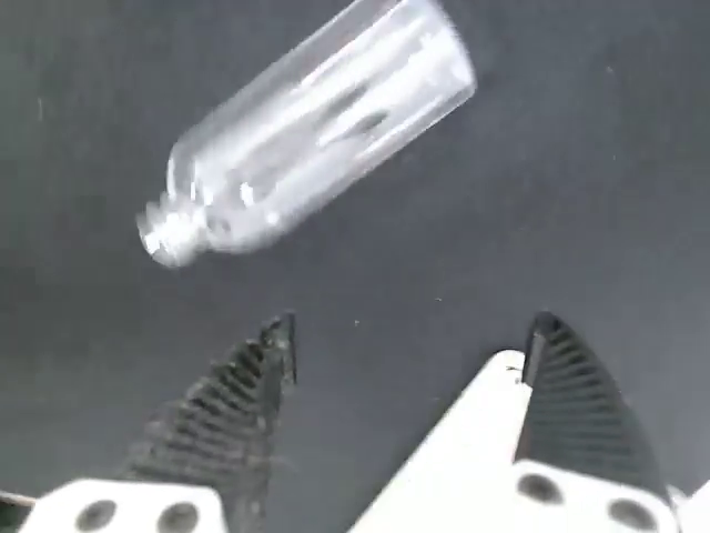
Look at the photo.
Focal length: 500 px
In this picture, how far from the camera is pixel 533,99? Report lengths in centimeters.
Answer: 18.2
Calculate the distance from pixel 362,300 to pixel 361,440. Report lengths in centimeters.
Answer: 7.9
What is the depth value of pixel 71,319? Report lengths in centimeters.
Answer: 19.7
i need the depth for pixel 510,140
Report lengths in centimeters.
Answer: 18.8
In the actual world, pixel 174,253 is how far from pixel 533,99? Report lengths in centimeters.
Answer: 14.2
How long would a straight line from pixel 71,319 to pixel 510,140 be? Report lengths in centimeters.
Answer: 18.1
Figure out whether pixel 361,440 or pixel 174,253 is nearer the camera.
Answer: pixel 174,253
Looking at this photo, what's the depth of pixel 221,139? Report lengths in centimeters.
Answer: 17.3
